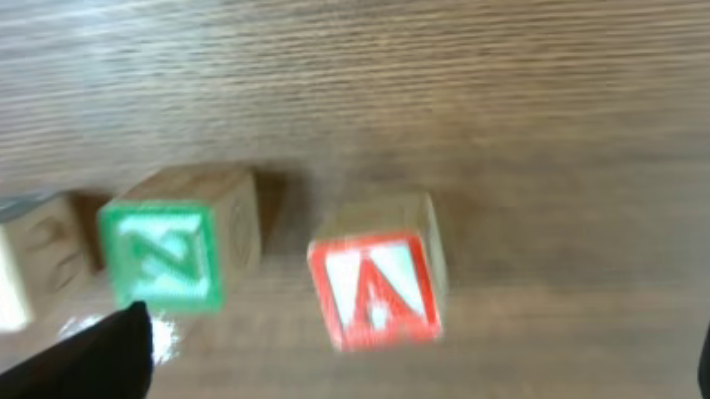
how much distance between gripper fingers and the stray cube seen at 180,225
Answer in a sentence. Distance from the claw tips to the stray cube seen at 180,225 is estimated at 3.2 inches.
